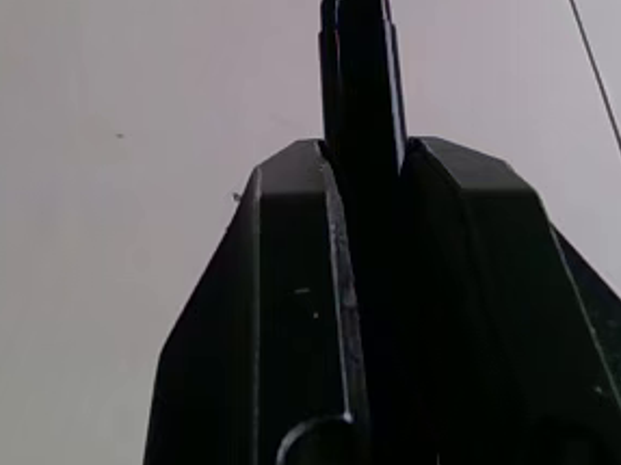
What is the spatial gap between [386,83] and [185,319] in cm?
4.0

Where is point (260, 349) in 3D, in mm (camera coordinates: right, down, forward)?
(-4, 8, 63)

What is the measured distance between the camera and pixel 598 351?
0.213 feet

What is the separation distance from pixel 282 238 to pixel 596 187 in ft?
0.696

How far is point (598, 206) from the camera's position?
0.262 m

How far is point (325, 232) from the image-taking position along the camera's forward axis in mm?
73

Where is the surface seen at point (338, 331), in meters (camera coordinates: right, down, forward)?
(0.002, 0.007, 0.065)

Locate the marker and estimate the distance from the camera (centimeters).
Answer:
(358,57), 9.8 centimeters

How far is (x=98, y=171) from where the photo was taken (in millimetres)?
210

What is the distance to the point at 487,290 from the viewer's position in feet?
0.220

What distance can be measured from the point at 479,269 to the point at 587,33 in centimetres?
24.0

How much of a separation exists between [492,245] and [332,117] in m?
0.033

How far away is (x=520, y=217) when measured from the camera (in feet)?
0.241

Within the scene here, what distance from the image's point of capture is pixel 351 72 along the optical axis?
98 mm

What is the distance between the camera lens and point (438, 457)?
7.8cm
